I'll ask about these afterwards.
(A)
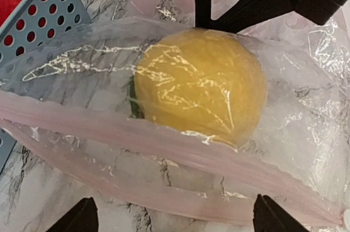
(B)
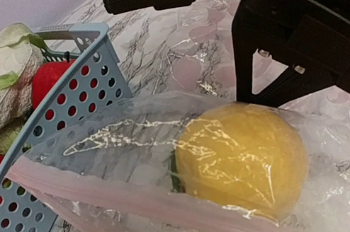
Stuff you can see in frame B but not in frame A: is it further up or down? up
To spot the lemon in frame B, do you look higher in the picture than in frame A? no
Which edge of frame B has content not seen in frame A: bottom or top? top
